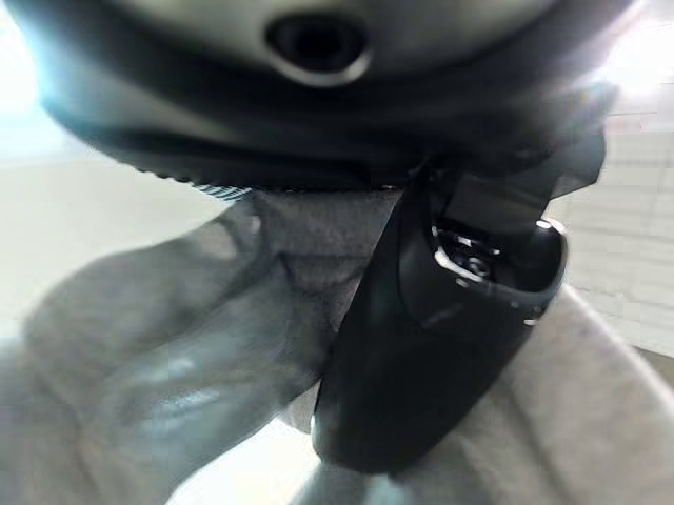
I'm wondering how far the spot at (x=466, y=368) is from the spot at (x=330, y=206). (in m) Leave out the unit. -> 0.051
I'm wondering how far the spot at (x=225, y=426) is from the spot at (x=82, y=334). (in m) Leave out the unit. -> 0.044
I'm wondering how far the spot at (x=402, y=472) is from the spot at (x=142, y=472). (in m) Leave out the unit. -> 0.067
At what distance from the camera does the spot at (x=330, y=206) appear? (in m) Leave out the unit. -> 0.084
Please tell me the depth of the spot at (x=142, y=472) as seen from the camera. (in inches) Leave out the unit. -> 3.2
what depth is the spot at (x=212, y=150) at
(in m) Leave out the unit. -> 0.064
